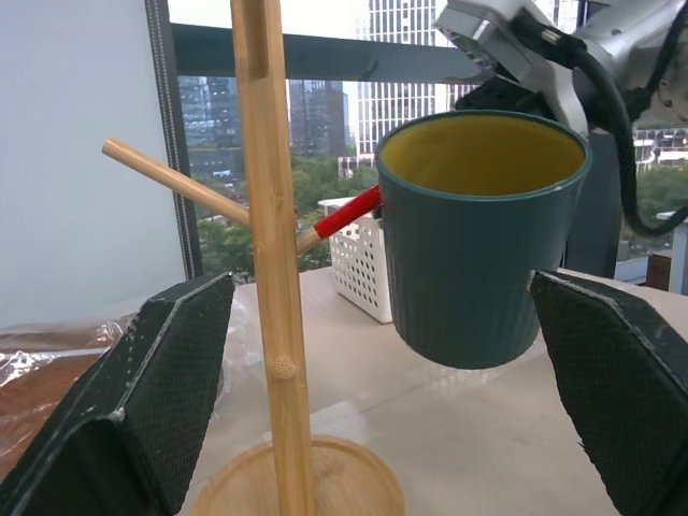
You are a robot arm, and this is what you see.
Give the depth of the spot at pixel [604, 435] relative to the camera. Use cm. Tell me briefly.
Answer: 7.2 cm.
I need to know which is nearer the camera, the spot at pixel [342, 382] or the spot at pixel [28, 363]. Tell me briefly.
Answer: The nearer one is the spot at pixel [28, 363].
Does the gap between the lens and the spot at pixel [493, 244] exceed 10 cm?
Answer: yep
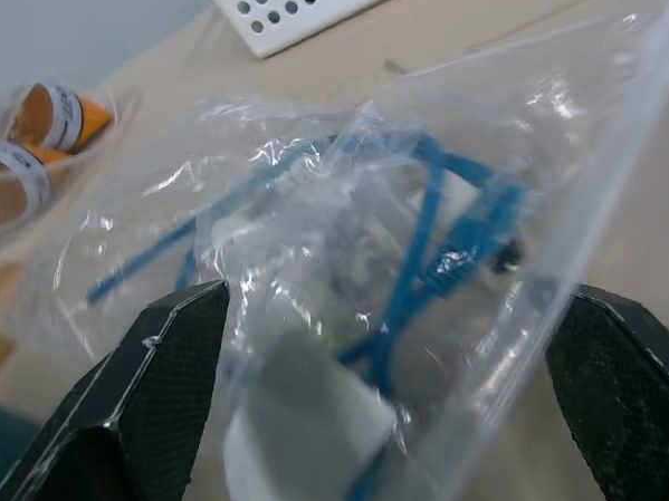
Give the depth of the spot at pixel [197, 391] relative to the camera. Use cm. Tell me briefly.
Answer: 7.9 cm.
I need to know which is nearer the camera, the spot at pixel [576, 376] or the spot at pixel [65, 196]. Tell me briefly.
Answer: The nearer one is the spot at pixel [576, 376].
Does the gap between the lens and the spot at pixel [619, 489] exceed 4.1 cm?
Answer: yep
